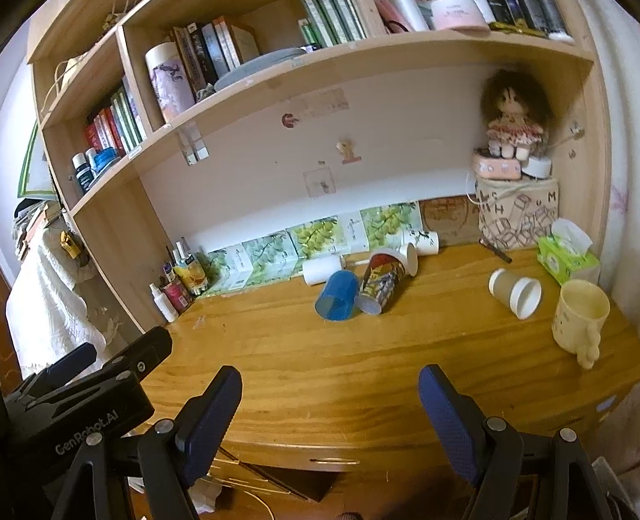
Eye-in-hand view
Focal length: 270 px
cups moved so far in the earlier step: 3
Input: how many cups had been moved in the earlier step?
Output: 3 cups
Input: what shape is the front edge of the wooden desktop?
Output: curved
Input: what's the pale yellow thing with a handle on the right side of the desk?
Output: it's a mug.
Input: From the camera, how far is the spot @ (514, 293)? In m, please. Digits only.
Output: 0.354
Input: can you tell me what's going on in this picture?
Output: black robot grippers are in front of a wooden desk with several cups on it, some tipped over, below shelves of books and a doll sitting on a patterned box.
